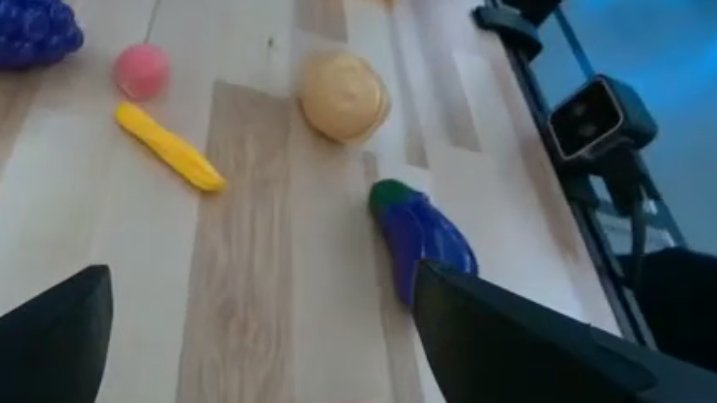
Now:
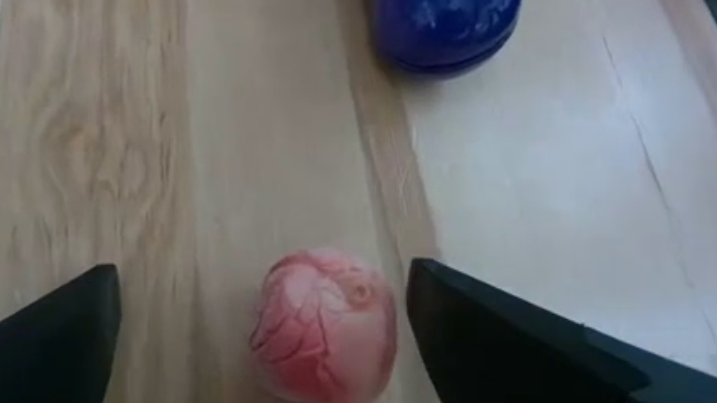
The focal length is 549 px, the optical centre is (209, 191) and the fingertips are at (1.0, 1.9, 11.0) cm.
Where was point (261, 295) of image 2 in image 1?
out of view
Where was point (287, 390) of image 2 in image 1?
out of view
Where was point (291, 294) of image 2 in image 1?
out of view
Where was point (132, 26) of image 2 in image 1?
[263, 256]
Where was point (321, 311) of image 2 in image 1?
out of view
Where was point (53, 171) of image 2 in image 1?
[220, 334]
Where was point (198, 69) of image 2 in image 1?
[297, 288]
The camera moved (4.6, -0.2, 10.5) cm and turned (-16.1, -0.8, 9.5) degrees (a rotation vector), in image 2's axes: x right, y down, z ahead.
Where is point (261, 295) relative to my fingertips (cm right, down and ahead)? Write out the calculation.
In image 1: out of view, so can't triangulate
Estimated depth ~ 10.6 cm
Right of the camera = (x - centre x) * depth / focal length = (261 - 209) * 10.6 / 549 = 1.0 cm
Down from the camera = (y - centre y) * depth / focal length = (295 - 191) * 10.6 / 549 = 2.0 cm
From the fingertips = (right, down, depth) - fingertips = (1.0, 2.0, 10.6) - (1.0, 1.9, 11.0) = (0.0, 0.1, -0.4) cm
Between the fingers? yes
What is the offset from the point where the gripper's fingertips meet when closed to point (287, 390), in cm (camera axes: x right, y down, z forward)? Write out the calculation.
In image 1: out of view, so can't triangulate
Estimated depth ~ 9.9 cm
Right of the camera = (x - centre x) * depth / focal length = (287 - 209) * 9.9 / 549 = 1.4 cm
Down from the camera = (y - centre y) * depth / focal length = (390 - 191) * 9.9 / 549 = 3.6 cm
From the fingertips = (right, down, depth) - fingertips = (1.4, 3.6, 9.9) - (1.0, 1.9, 11.0) = (0.4, 1.7, -1.1) cm
Between the fingers? maybe
